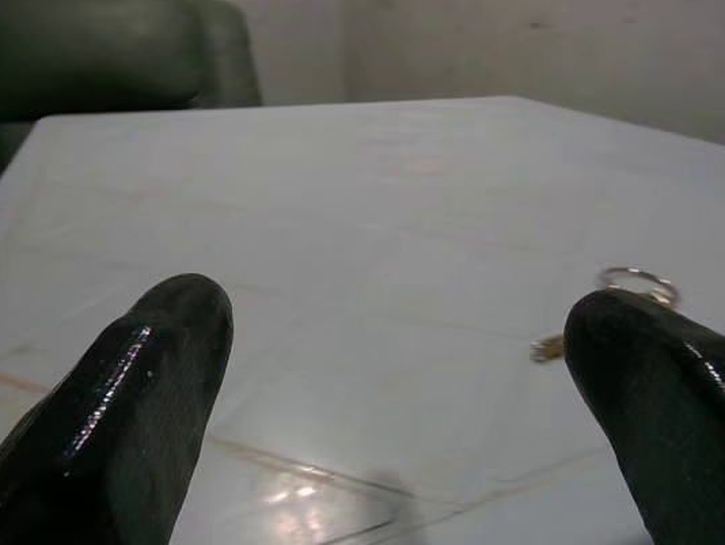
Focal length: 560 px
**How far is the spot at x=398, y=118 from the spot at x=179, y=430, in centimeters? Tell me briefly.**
From the spot at x=398, y=118 to the spot at x=179, y=430 it is 79.7 centimeters.

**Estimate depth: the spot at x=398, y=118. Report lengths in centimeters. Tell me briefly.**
The z-distance from the camera to the spot at x=398, y=118 is 82.8 centimeters.

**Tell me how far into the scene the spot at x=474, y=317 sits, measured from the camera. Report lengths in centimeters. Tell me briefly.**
The depth of the spot at x=474, y=317 is 29.2 centimeters.

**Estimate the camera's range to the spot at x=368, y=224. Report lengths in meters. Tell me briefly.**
Looking through the camera, the spot at x=368, y=224 is about 0.407 meters away.

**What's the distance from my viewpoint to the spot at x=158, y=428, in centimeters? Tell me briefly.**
The spot at x=158, y=428 is at a depth of 7.0 centimeters.

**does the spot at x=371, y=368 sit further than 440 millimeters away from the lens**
no

